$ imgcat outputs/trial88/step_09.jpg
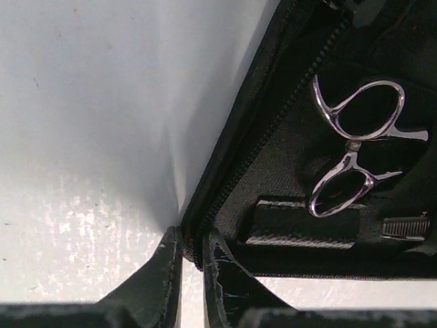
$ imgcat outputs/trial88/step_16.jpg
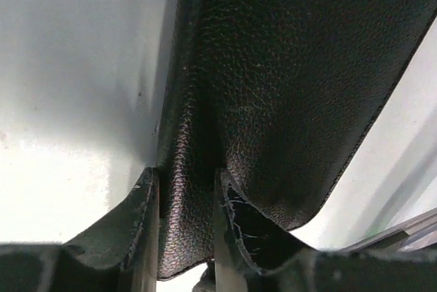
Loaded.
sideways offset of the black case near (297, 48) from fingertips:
Right 3.8 cm.
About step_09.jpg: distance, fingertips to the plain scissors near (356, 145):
6.6 cm.
